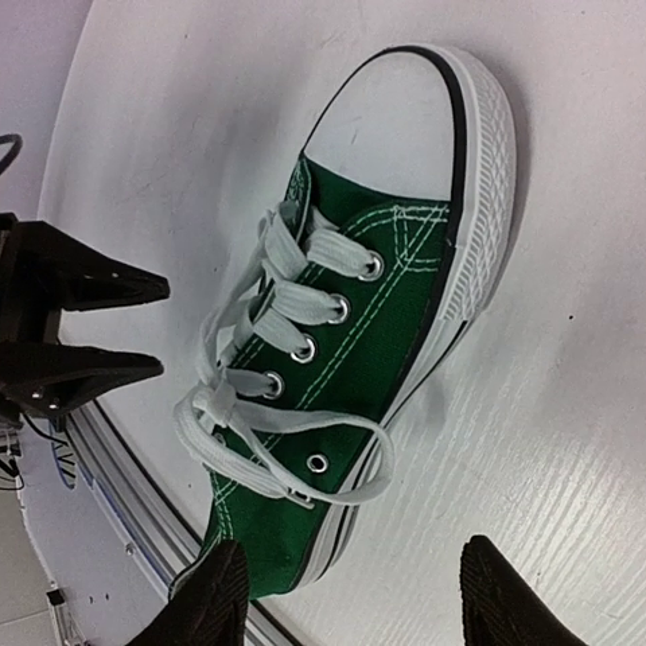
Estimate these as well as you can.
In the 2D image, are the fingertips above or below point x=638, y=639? The fingertips appear above point x=638, y=639 in the 2D image.
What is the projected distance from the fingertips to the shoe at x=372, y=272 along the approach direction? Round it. The shoe at x=372, y=272: 3 in.
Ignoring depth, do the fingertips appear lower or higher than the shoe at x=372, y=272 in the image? The fingertips are lower in the image.
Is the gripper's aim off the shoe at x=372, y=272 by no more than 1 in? no
